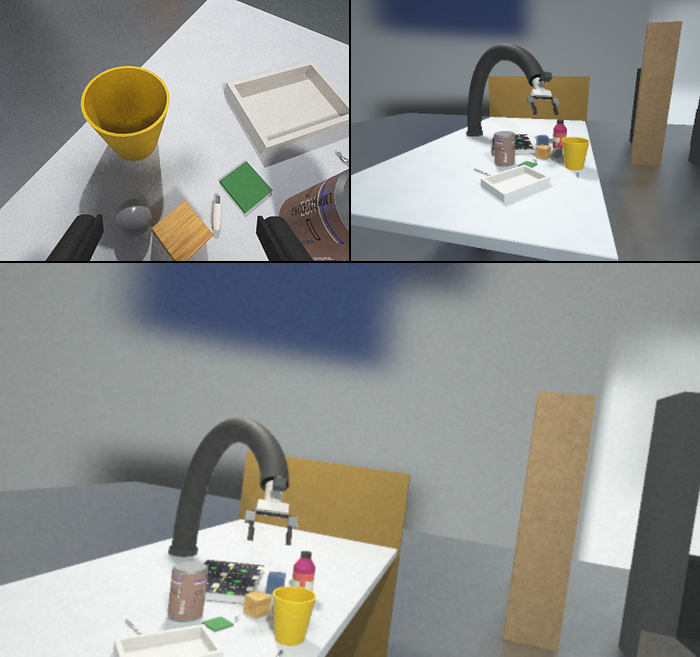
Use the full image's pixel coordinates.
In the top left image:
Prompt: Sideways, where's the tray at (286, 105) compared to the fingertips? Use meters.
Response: Right 0.167 m.

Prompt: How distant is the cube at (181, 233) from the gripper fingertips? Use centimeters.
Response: 12.3 cm.

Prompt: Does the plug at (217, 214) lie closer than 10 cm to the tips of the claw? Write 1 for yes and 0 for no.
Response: 0

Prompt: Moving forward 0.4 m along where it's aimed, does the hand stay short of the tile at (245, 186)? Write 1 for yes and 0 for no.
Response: 0

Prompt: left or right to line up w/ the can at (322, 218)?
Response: Right.

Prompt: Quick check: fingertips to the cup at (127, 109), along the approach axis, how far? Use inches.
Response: 8.1 in.

